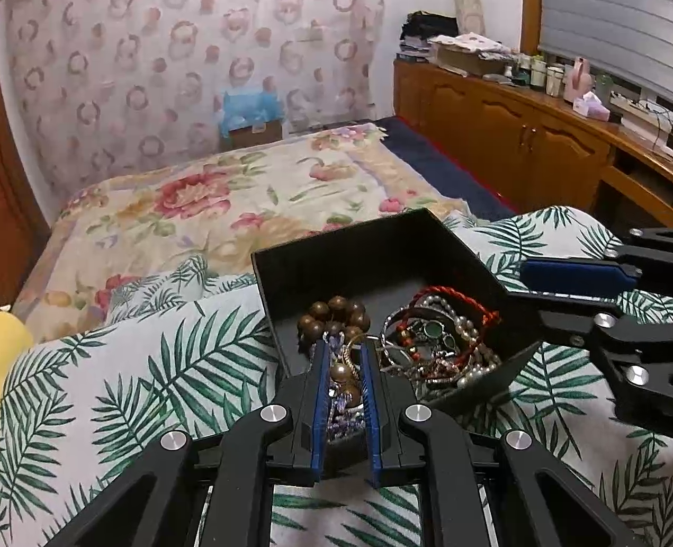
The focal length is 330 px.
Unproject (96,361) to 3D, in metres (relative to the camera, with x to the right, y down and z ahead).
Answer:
(-0.191, 0.070, 0.201)

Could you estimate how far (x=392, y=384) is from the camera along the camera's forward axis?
0.10 metres

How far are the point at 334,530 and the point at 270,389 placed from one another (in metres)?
0.10

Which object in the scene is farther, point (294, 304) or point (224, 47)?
point (224, 47)

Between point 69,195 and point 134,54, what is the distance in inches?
37.74

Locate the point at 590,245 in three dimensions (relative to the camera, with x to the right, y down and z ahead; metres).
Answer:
(0.280, -0.030, 0.278)

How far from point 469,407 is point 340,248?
13.1 centimetres

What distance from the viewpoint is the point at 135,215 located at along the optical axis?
89.7cm

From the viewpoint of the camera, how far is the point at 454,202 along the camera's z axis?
2.795 feet

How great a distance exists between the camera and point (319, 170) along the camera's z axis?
3.410 feet

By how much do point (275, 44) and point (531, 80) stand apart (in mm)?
1453

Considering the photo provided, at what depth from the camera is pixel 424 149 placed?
1.13 metres

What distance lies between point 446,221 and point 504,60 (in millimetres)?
1226

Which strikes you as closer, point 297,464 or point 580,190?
point 297,464

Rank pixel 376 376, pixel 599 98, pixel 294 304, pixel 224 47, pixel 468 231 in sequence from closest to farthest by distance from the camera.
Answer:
pixel 376 376, pixel 294 304, pixel 468 231, pixel 599 98, pixel 224 47

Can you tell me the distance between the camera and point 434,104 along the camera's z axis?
1.67 metres

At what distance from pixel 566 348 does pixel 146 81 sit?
2.05m

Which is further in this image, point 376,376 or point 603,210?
point 603,210

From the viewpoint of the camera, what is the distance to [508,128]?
125.1 cm

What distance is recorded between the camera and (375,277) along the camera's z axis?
0.24 metres

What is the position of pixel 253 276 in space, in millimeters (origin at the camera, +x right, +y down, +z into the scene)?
(-170, 7, 655)

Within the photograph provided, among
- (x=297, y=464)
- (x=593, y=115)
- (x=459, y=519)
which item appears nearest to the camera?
(x=459, y=519)

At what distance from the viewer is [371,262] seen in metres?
0.23
